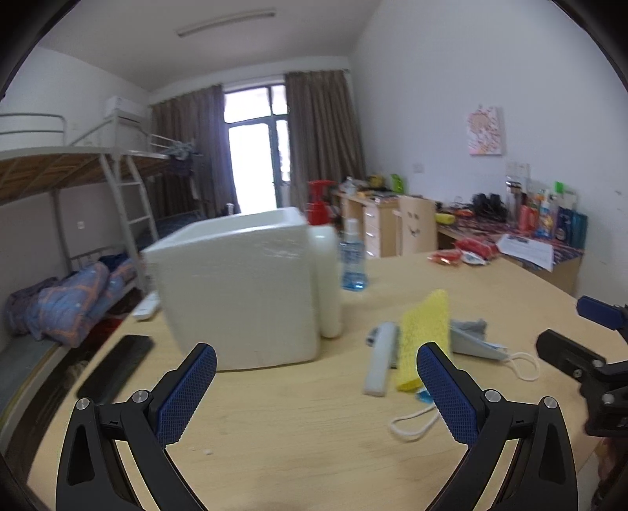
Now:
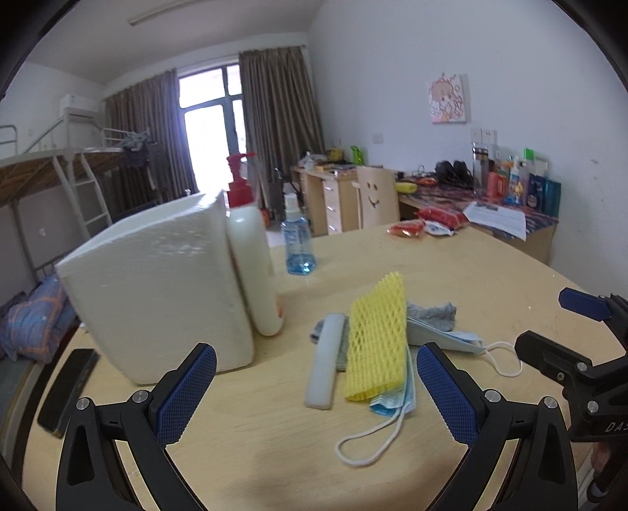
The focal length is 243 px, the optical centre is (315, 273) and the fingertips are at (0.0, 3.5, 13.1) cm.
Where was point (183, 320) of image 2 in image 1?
[266, 315]
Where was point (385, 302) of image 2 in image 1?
[432, 312]
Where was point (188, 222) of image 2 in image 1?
[289, 232]
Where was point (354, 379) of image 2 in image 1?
[404, 373]
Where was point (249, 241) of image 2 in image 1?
[328, 255]
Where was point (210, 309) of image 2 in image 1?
[292, 307]
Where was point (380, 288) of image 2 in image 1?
[429, 301]
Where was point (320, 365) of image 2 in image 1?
[376, 362]
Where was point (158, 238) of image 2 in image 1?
[261, 241]
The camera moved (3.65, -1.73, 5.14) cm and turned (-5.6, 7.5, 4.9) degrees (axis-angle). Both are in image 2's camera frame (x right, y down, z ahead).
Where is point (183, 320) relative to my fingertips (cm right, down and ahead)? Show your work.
In image 1: (266, 315)
Lens distortion: too large to triangulate
Estimated depth ≈ 18.5 cm
Right of the camera ≈ -11.4 cm
Down from the camera ≈ 4.0 cm
Offset = (right, down, depth) - fingertips = (-11.4, 4.0, 18.5) - (0.0, 3.5, 13.1) = (-11.4, 0.5, 5.4) cm
Between the fingers? no
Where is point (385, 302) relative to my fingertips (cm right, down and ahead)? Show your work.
In image 1: (432, 312)
Lens distortion: too large to triangulate
Estimated depth ≈ 21.1 cm
Right of the camera = (x - centre x) · depth / focal length = (385 - 315) · 21.1 / 243 = 6.1 cm
Down from the camera = (y - centre y) · depth / focal length = (302 - 273) · 21.1 / 243 = 2.5 cm
Offset = (right, down, depth) - fingertips = (6.1, 2.5, 21.1) - (0.0, 3.5, 13.1) = (6.1, -1.0, 8.0) cm
Between the fingers? no
